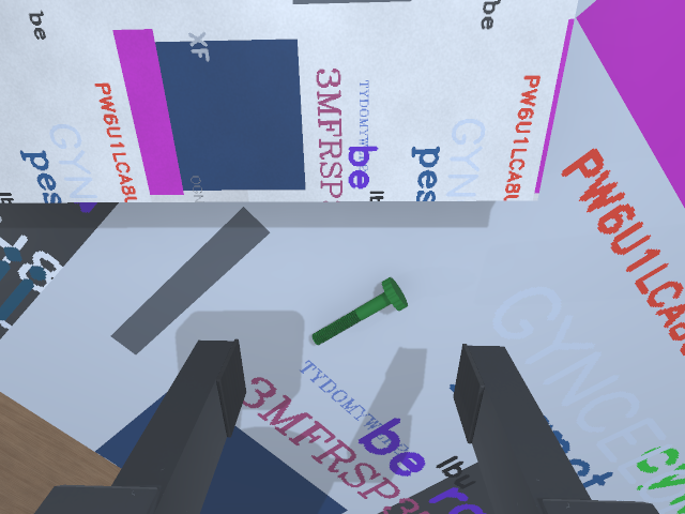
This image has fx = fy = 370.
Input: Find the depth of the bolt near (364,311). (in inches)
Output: 6.1 inches.
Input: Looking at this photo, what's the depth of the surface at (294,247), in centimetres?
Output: 15.6 centimetres.
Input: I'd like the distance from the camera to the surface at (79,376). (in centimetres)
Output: 18.9 centimetres.
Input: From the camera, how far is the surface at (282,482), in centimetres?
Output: 21.6 centimetres.
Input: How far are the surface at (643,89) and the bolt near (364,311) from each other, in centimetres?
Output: 12.8 centimetres.
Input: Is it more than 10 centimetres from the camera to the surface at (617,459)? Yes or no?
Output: Yes.
